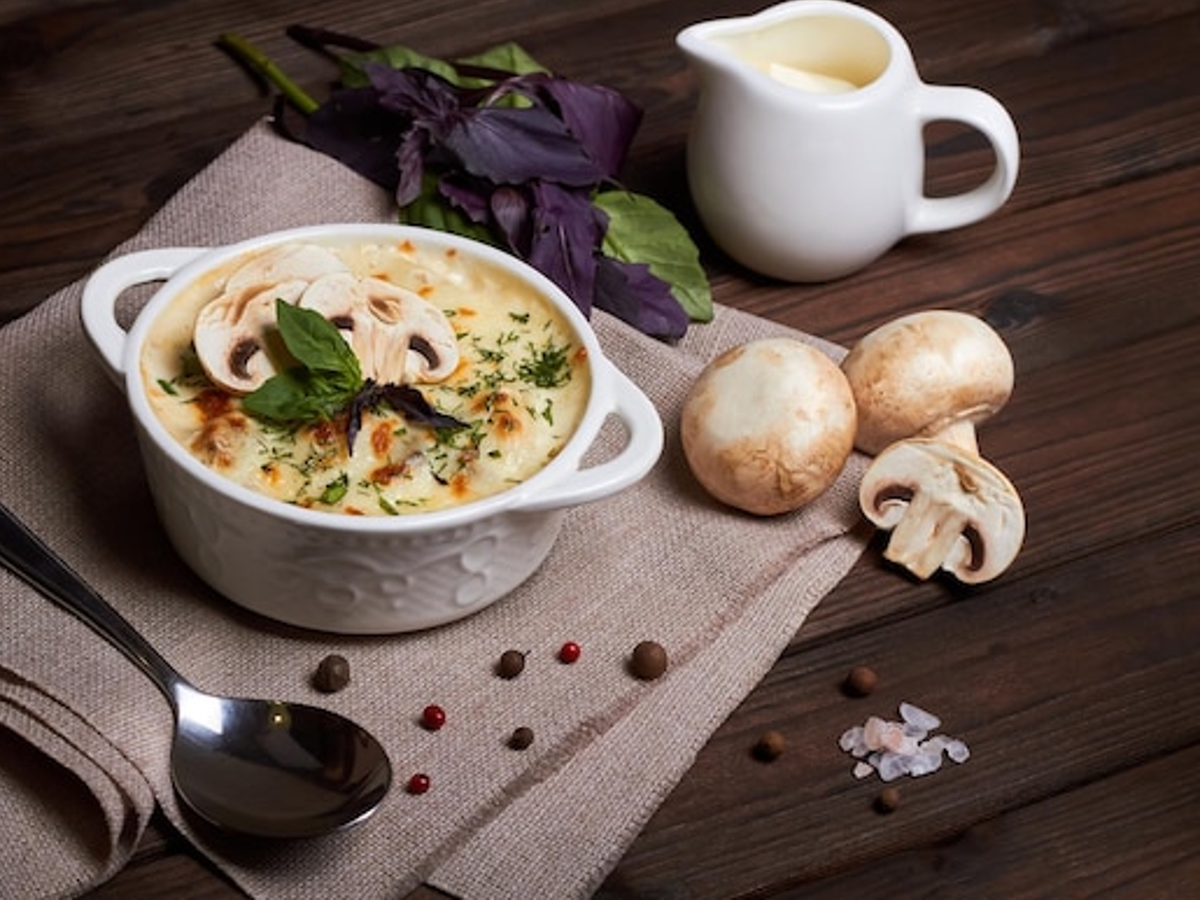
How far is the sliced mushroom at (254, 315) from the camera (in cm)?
93.3
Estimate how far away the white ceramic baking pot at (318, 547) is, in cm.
91.2
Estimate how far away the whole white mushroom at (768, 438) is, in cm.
95.7
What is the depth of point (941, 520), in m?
0.96
